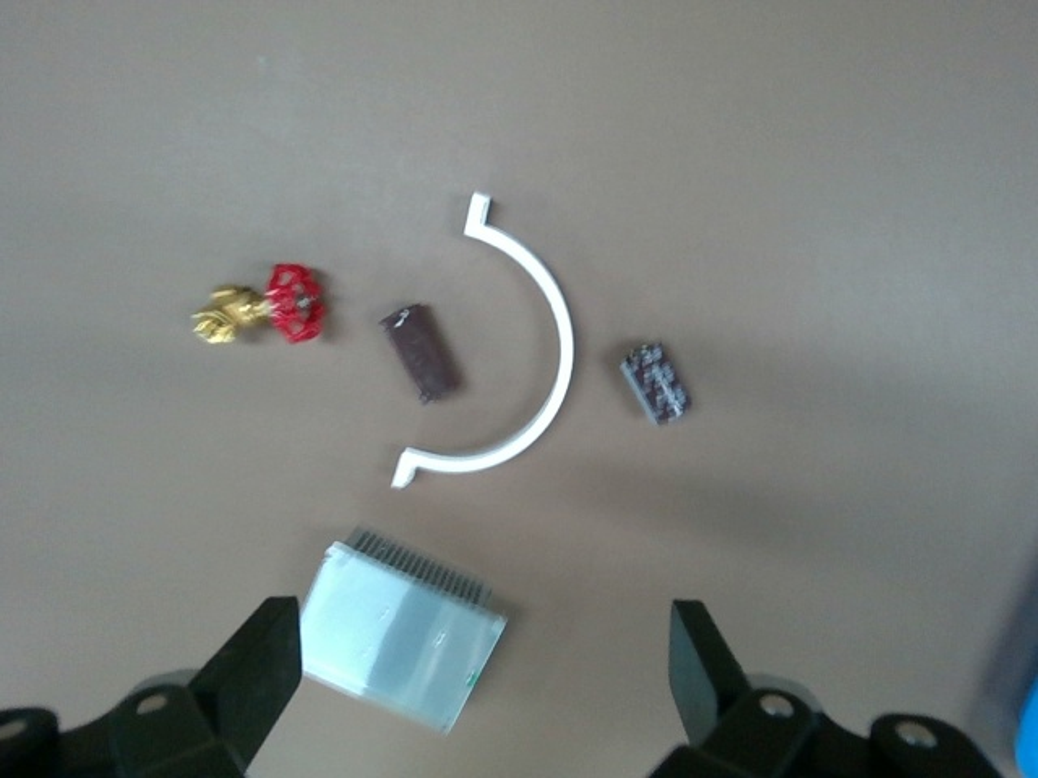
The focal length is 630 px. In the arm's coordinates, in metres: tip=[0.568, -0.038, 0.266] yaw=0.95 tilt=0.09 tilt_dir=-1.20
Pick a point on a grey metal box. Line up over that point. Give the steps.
Grey metal box: pixel (407, 634)
Spot straight below the gripper: (528, 424)
Offset right in the picture ≈ -0.084 m
Offset up in the picture ≈ -0.142 m
Picture right, in the arm's axes = (cos(yaw), sin(yaw)) = (cos(0.95), sin(0.95)) = (0.582, 0.813)
Picture up, in the arm's axes = (-sin(yaw), cos(yaw)) = (-0.813, 0.582)
Move = offset right * picture right + offset up * picture up = -0.084 * (0.582, 0.813) + (-0.142) * (-0.813, 0.582) = (0.067, -0.151) m
New position = tip + move = (0.568, -0.038) + (0.067, -0.151) = (0.635, -0.189) m
Length of the move = sqrt(0.067^2 + (-0.151)^2) = 0.165 m
Lined up to begin with (within 0.02 m)? 0.165 >= 0.02, so no
